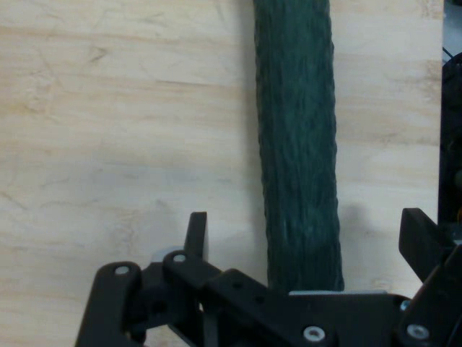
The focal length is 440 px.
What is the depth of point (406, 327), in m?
0.095
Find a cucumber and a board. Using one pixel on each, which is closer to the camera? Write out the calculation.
Cucumber: pixel (299, 144), depth ≈ 20.6 cm
Board: pixel (108, 108), depth ≈ 24.2 cm
Compare the depths: 20.6 < 24.2
Closer: cucumber
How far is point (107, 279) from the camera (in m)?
0.123
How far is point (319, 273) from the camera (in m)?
0.199
